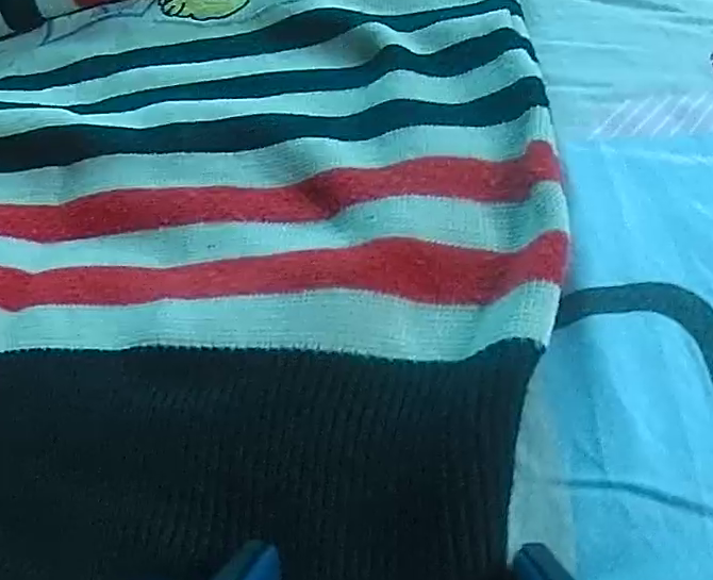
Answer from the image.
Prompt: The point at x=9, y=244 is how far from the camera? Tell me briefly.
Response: About 240 millimetres.

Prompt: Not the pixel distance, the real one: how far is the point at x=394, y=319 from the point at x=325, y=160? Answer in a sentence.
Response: I get 70 millimetres.

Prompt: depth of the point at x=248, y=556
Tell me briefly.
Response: About 122 millimetres.

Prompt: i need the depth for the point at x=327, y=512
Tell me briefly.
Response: 159 millimetres or so.

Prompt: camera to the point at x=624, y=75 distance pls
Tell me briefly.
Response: Estimated at 263 millimetres.

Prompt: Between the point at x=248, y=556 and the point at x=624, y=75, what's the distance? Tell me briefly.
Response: Around 216 millimetres.

